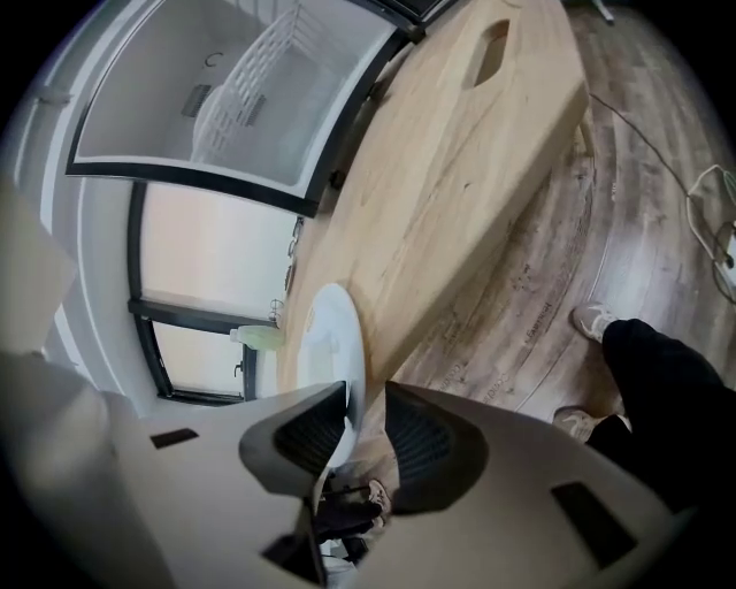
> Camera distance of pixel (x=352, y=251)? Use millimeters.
Its depth is about 150 millimeters.
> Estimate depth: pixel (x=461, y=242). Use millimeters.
The camera is 60 millimeters from pixel (x=461, y=242).
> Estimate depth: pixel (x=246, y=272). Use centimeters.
90.5 centimeters from the camera.
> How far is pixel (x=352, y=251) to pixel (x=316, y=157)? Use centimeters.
My estimate is 15.7 centimeters.
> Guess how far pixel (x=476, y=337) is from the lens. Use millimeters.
Approximately 674 millimeters.
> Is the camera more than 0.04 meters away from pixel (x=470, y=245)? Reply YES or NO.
YES.
